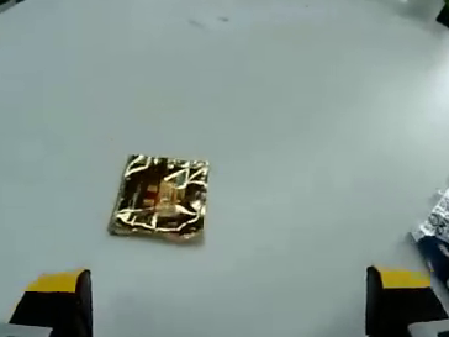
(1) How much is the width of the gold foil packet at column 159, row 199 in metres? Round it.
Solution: 0.06 metres
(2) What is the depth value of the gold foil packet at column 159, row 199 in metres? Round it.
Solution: 0.17 metres
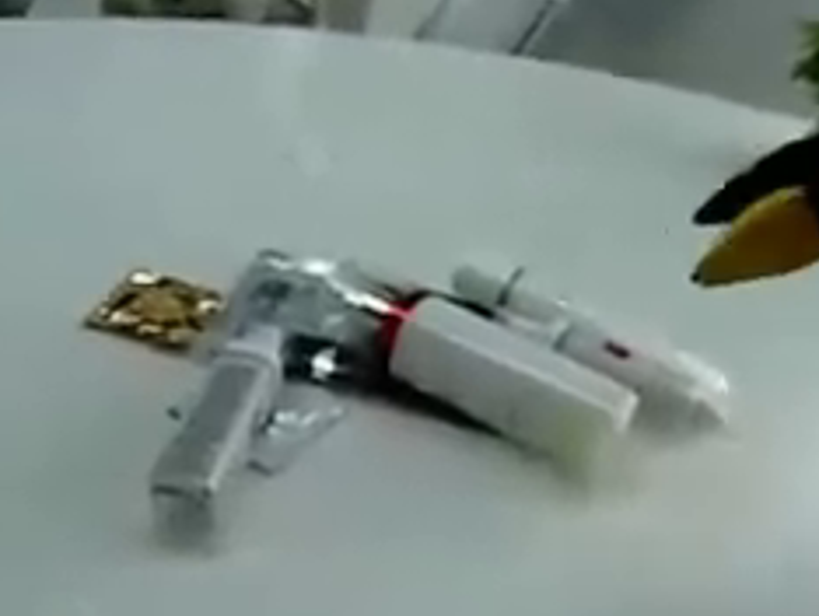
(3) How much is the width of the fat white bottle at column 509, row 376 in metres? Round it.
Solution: 0.05 metres
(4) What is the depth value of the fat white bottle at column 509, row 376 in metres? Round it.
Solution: 0.35 metres
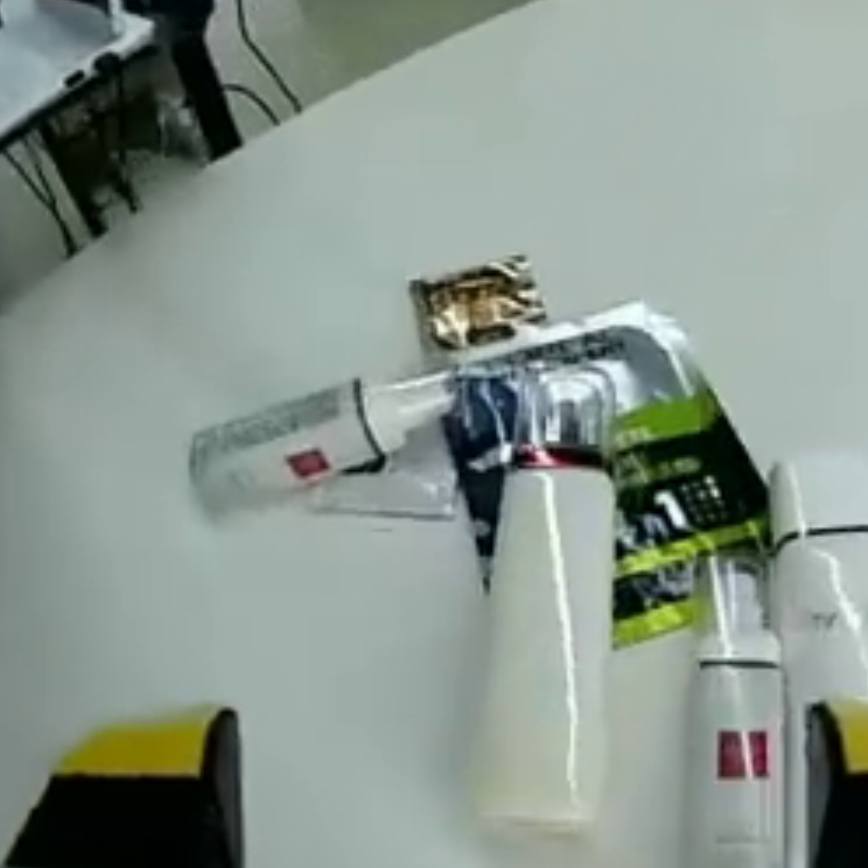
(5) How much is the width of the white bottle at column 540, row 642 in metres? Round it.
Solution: 0.04 metres
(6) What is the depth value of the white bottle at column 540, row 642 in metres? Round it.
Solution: 0.21 metres
